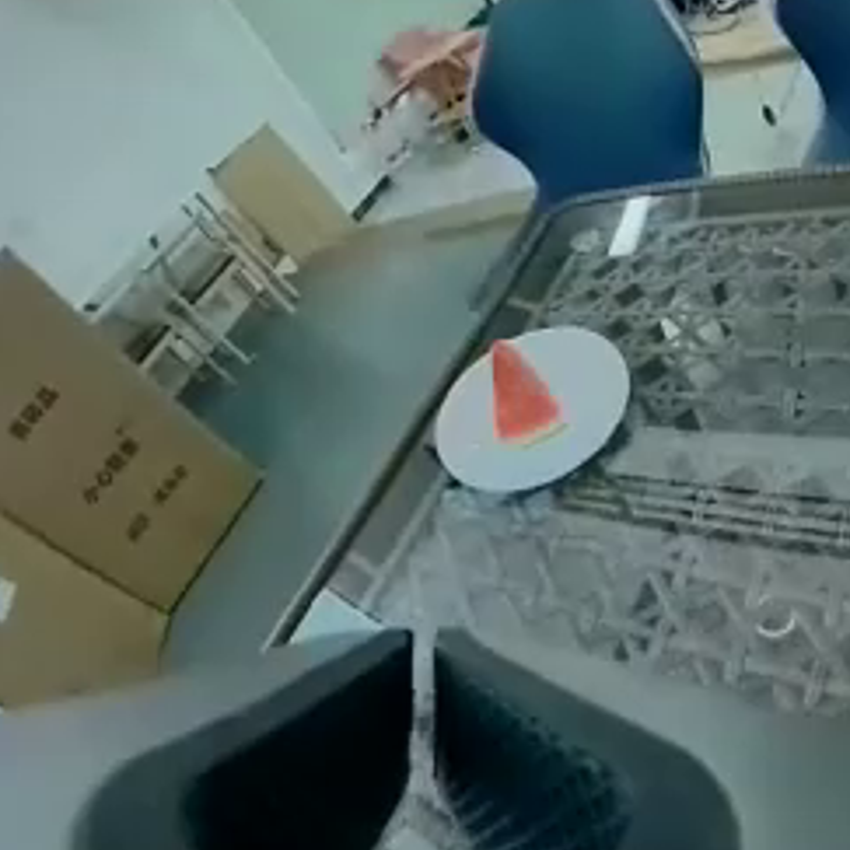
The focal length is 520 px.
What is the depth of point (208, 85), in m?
3.01
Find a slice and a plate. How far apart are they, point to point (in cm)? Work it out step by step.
Slice: pixel (526, 411), depth ≈ 37.4 cm
Plate: pixel (589, 379), depth ≈ 38.1 cm
Difference in the image plane ≈ 5.4 cm
Depth difference = 38.1 − 37.4 = 0.7 cm
Straight-line distance = √(difference in the image plane² + depth difference²) = √(5.4² + 0.7²) = 5.4 cm
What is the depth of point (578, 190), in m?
1.00
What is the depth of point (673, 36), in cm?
70.3
